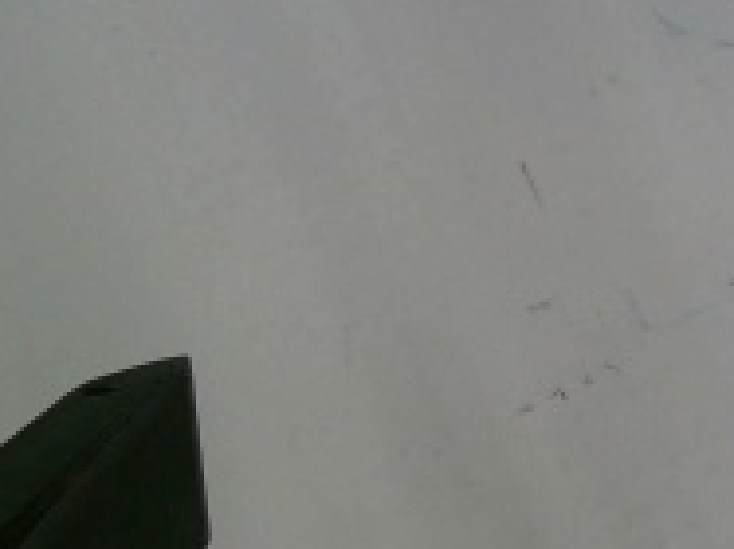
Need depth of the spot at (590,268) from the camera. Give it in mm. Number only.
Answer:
259
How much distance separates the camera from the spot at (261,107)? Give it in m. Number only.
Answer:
0.277
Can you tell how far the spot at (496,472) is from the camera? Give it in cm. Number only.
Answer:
24.5
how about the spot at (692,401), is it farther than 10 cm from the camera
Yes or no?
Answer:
yes
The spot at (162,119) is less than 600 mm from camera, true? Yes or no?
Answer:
yes
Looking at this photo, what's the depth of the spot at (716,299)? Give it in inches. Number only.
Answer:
10.0
